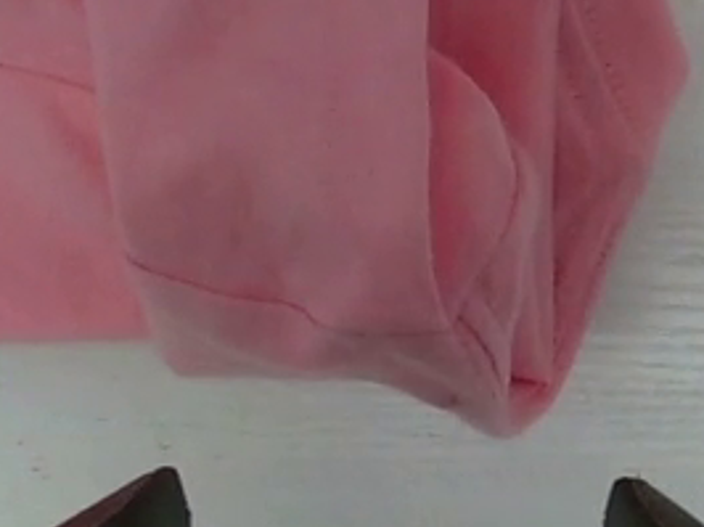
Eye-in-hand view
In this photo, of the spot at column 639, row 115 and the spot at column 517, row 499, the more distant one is the spot at column 517, row 499.
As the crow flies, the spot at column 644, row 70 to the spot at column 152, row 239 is 9.2 centimetres.
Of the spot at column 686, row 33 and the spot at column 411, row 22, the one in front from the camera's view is the spot at column 411, row 22.
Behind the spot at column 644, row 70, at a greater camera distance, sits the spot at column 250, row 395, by 3.4 centimetres.
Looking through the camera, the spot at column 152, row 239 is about 17.1 centimetres away.
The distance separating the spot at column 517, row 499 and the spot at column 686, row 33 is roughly 10.1 centimetres.
